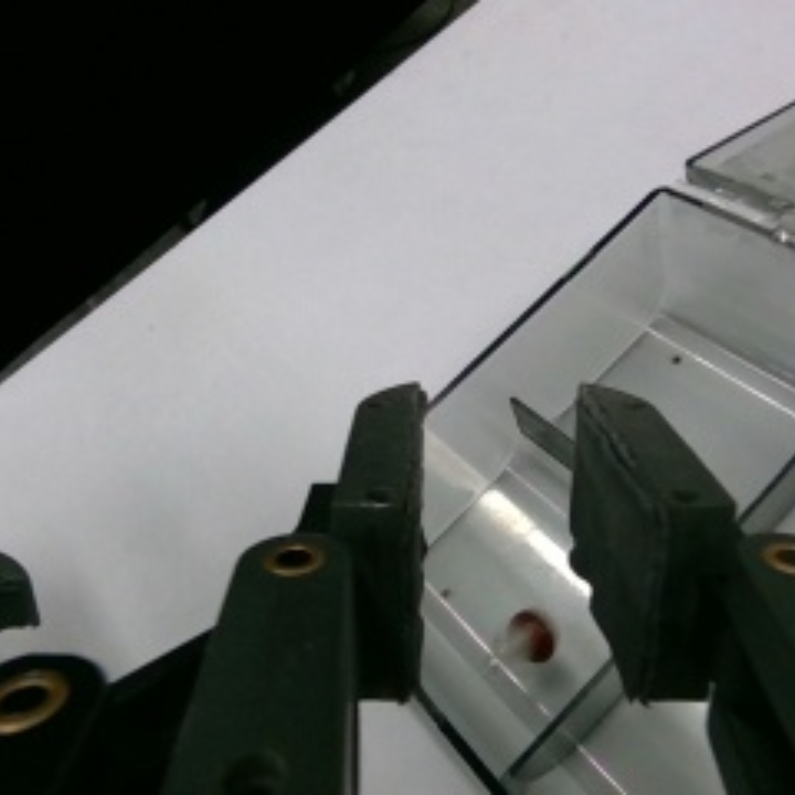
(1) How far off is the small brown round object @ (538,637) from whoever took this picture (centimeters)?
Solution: I'd say 16.3 cm.
